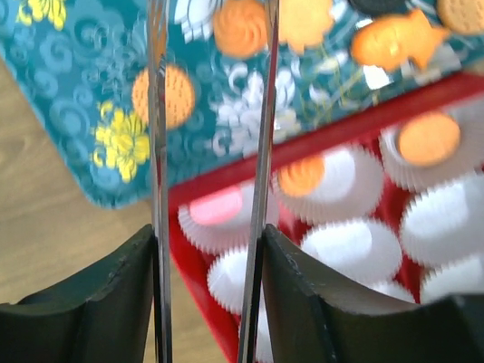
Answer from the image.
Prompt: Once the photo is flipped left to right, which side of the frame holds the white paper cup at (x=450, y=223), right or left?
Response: left

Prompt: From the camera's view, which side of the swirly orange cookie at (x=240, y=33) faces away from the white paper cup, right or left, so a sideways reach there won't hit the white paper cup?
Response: left

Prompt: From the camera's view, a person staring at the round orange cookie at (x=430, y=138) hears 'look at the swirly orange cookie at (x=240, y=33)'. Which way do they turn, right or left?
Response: left

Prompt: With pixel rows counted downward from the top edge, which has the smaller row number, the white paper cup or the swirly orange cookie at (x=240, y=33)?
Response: the swirly orange cookie

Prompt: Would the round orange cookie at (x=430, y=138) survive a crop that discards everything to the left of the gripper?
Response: yes

